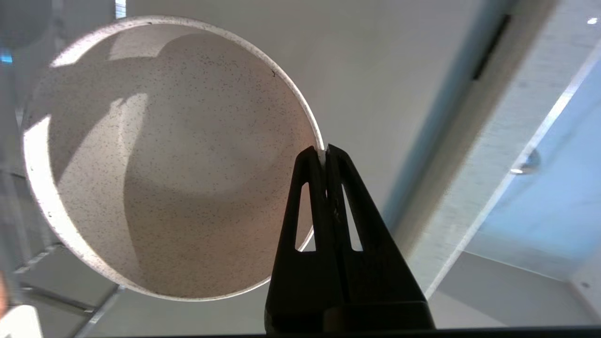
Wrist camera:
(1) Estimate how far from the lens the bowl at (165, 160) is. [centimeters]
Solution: Estimated at 17.9 centimeters.
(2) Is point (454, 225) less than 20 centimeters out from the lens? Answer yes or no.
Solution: No.
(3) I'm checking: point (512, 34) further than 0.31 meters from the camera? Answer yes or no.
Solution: No.
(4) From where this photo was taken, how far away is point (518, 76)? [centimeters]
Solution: The depth is 20.9 centimeters.
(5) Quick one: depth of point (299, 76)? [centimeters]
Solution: 24.5 centimeters, roughly.
